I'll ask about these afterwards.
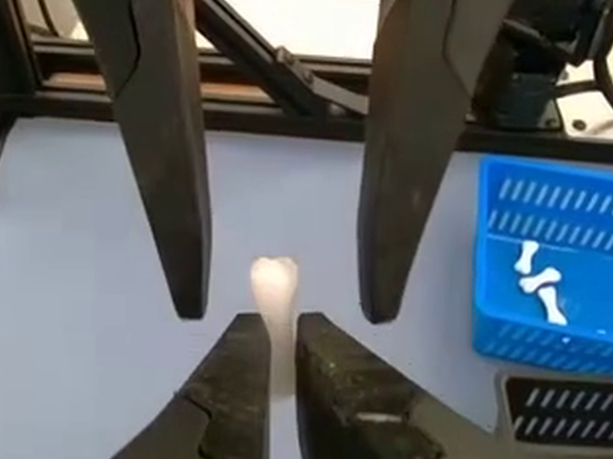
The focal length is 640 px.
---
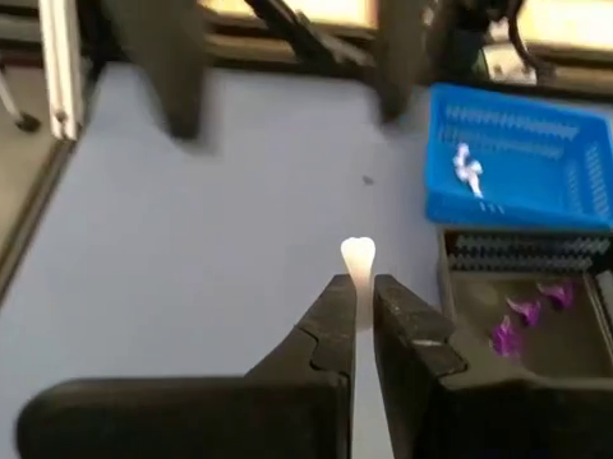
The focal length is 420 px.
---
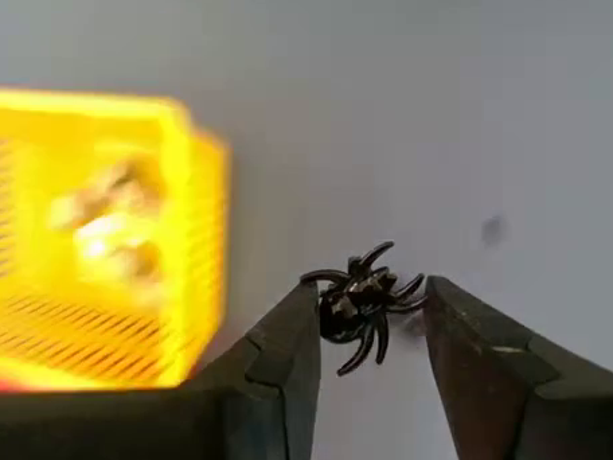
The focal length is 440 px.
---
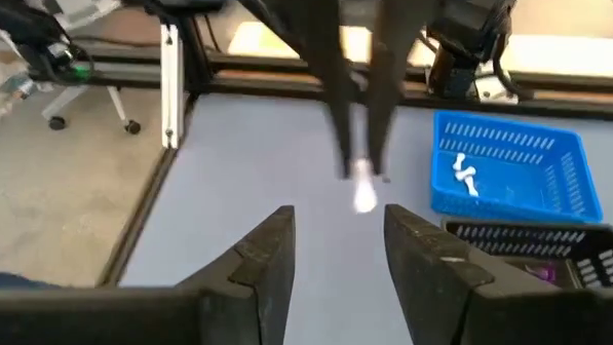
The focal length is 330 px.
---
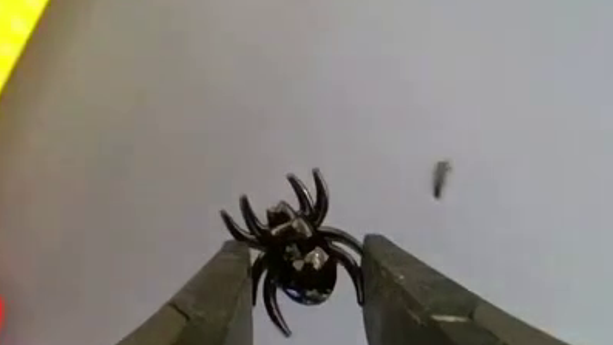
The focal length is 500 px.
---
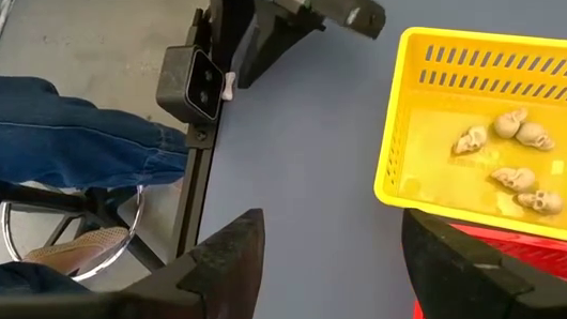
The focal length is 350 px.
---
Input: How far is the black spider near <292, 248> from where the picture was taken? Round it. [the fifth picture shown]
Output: 10 centimeters
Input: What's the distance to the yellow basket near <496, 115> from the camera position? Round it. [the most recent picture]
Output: 24 centimeters
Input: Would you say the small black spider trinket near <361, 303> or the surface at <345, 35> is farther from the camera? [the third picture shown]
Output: the surface at <345, 35>
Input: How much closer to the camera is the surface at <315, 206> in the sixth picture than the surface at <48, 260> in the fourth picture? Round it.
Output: 98 centimeters
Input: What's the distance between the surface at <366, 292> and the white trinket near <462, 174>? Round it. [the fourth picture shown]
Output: 18 centimeters
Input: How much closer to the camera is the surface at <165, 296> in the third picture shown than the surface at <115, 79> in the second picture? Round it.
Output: 23 centimeters
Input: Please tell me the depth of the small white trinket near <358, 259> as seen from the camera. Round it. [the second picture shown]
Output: 11 centimeters
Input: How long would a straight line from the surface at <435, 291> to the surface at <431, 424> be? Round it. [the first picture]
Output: 34 centimeters
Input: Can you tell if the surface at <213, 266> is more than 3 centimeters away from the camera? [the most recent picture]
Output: yes
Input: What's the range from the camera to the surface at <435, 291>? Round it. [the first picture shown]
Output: 40 centimeters
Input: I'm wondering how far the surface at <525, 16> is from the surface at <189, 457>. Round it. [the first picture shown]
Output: 40 centimeters
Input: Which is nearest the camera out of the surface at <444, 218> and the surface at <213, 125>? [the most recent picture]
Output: the surface at <444, 218>
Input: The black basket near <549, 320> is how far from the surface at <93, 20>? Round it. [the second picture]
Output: 49 centimeters
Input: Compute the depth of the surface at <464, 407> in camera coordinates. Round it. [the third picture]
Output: 8 centimeters
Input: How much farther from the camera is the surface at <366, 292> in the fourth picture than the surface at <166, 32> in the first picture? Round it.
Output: 24 centimeters
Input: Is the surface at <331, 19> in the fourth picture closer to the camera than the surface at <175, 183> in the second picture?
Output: yes
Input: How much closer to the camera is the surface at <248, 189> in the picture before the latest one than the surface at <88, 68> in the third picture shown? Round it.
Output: 8 centimeters
